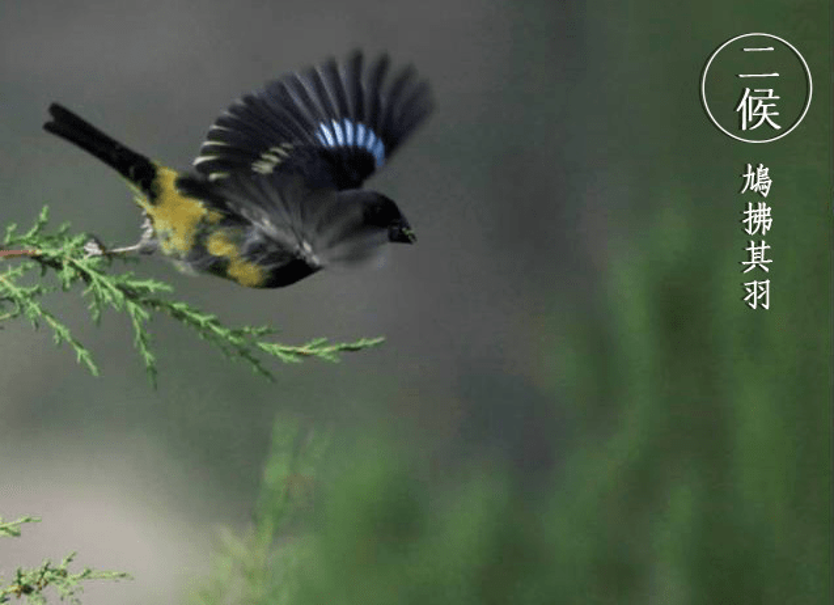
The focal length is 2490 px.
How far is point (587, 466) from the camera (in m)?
1.703
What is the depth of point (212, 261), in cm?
114.5
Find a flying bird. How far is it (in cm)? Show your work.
Location: (276, 174)
Endpoints: (98, 250), (428, 114)
Size in the image = √((428 − 98)² + (250 − 114)²) = 357 px
True size ≈ 17.0 cm
Depth = focal length × true size ÷ size in the image = 2490 × 17.0 ÷ 357 = 118.6 cm
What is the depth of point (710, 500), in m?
1.668
